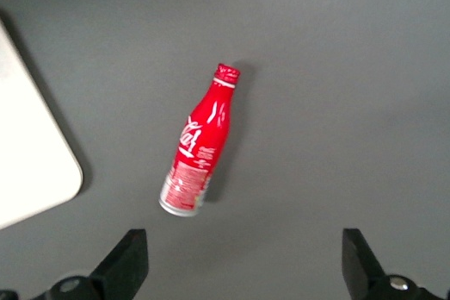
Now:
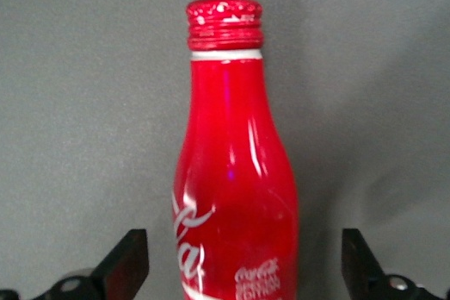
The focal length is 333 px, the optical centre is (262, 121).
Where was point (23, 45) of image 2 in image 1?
[150, 49]
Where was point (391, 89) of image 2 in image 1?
[269, 117]
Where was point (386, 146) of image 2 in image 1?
[261, 136]
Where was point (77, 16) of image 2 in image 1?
[174, 48]
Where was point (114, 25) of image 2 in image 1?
[186, 57]
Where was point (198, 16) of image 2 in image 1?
[217, 71]
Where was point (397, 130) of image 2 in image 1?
[266, 132]
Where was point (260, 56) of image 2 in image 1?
[233, 87]
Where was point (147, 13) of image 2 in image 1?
[199, 58]
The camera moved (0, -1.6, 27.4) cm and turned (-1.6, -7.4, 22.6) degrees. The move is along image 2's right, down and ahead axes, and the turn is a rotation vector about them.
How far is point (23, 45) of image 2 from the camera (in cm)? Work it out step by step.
Same point in image 1: (150, 49)
Lens distortion: small
Without the rotation = (150, 49) rotated by (1.6, 7.4, -22.6) degrees = (175, 81)
Shift in x = 175 - 23 = 152 px
Pixels from centre = 175 - 262 = -87 px
Depth = (focal length · move right - pixels from centre · move ahead) / shift = (333 · 0 - (-87) · 27.4) / 152 = (0 - (-2383.8)) / 152 = 2383.8 / 152 = 15.7 cm
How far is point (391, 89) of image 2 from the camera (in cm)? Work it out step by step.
Same point in image 1: (269, 117)
Lens distortion: small
Without the rotation = (269, 117) rotated by (1.6, 7.4, -22.6) degrees = (307, 97)
Shift in x = 307 - 391 = -84 px
Pixels from centre = 307 - 262 = 45 px
Depth = (focal length · move right - pixels from centre · move ahead) / shift = (333 · 0 - 45 · 27.4) / (-84) = (0 - 1233) / (-84) = -1233 / (-84) = 14.7 cm
